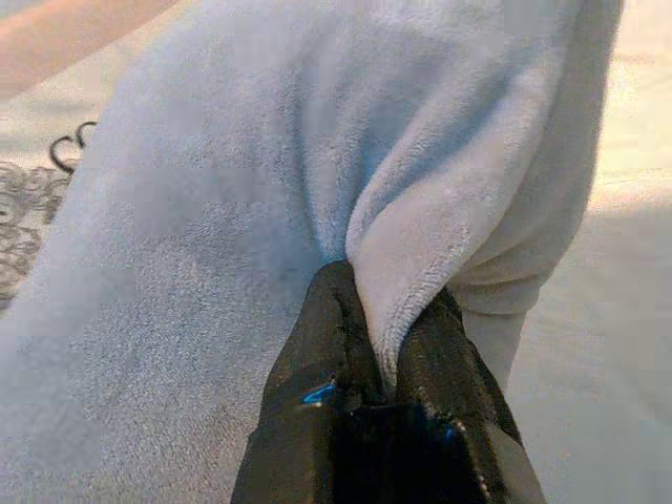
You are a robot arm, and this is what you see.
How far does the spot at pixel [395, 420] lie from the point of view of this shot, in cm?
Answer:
6.1 cm
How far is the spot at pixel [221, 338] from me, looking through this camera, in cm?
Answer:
8.9 cm
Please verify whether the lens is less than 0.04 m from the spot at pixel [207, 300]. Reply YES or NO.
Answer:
NO
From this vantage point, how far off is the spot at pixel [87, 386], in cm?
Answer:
8.2 cm
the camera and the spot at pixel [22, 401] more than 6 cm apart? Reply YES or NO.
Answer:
YES
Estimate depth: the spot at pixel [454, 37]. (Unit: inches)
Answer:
3.6 in
